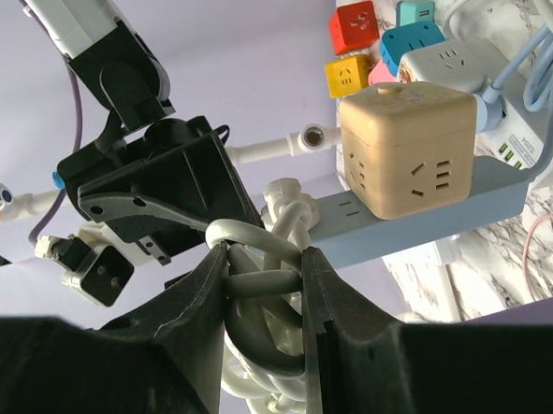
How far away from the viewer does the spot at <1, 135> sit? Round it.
73 centimeters.

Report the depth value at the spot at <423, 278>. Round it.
65 centimeters.

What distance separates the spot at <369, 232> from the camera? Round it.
22 centimeters.

